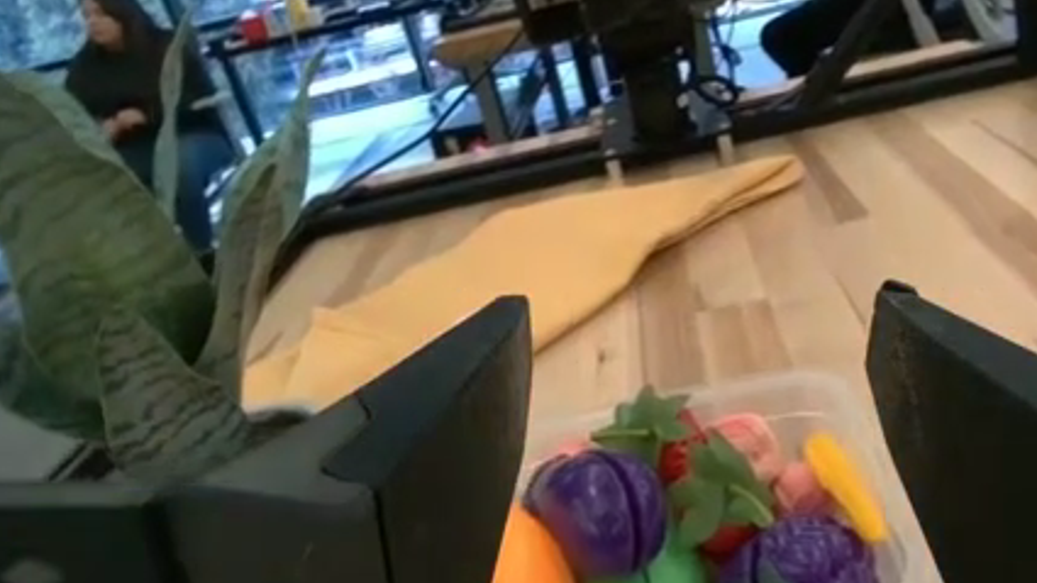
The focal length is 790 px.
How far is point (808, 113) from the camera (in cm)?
74.9
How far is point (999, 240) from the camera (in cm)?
48.0
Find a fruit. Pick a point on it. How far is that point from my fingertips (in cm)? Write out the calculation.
Where the fingertips would meet: pixel (693, 327), depth ~ 11.0 cm
Fruit: pixel (594, 493), depth ~ 24.1 cm
Ahead = object depth - fingertip depth = 24.1 - 11.0 = 13.1 cm
Right of the fingertips ~ -1.8 cm
Down from the fingertips ~ 7.4 cm
Distance = sqrt(ahead**2 + right**2 + down**2) = sqrt(13.1**2 + (-1.8)**2 + 7.4**2) = 15.2 cm
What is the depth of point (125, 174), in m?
0.23
